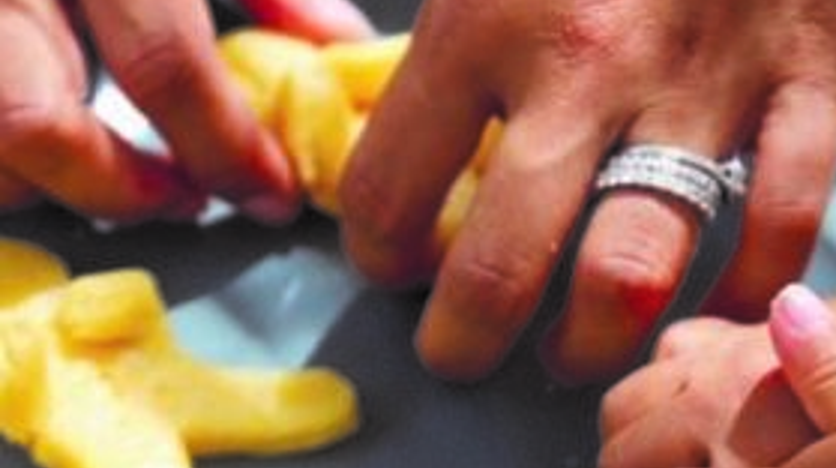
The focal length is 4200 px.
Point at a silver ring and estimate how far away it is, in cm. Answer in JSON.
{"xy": [675, 175], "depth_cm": 67.0}
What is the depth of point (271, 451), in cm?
67.3
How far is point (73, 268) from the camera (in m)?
0.700
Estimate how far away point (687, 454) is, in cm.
63.8
